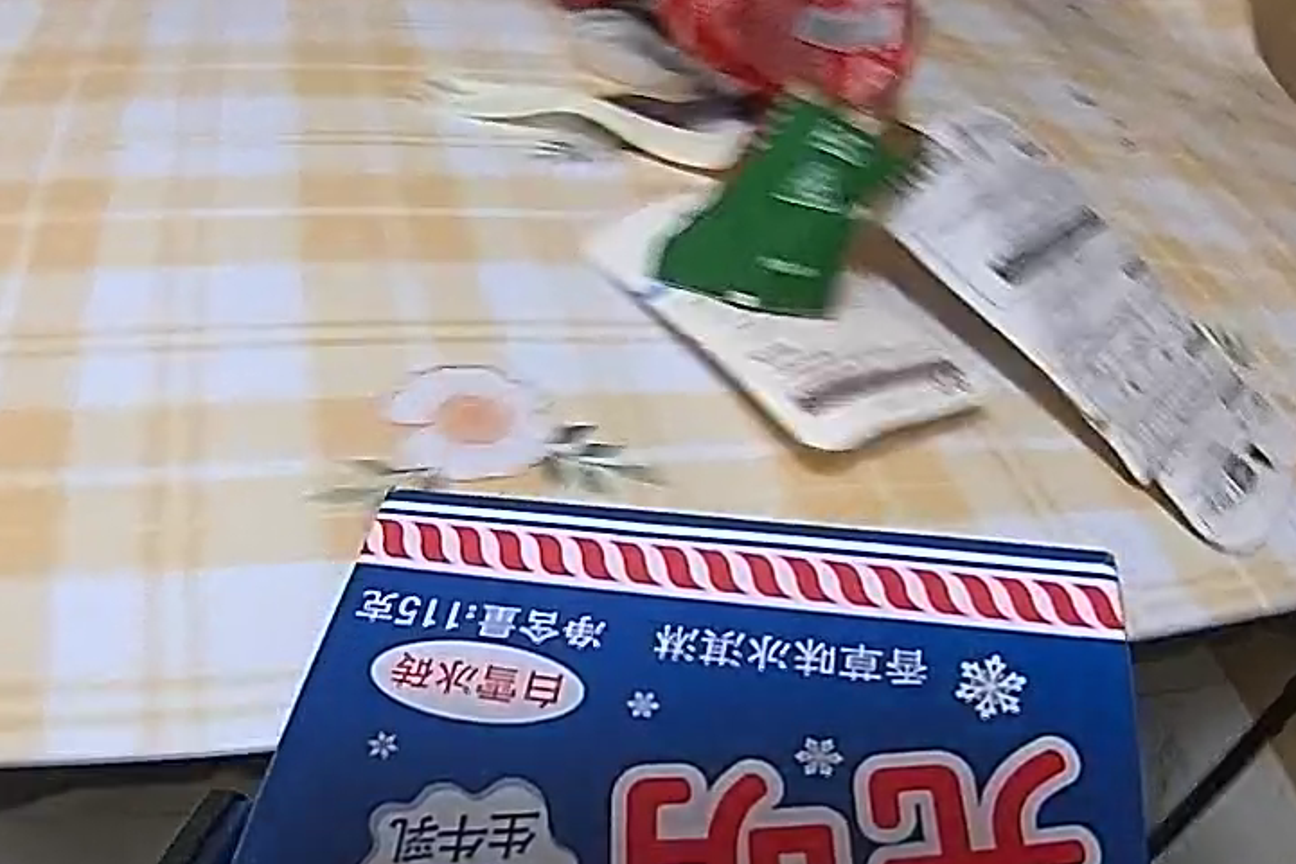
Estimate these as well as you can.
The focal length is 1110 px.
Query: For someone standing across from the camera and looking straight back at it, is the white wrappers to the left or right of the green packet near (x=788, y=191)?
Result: left
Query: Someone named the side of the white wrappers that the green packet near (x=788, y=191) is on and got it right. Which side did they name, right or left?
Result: left
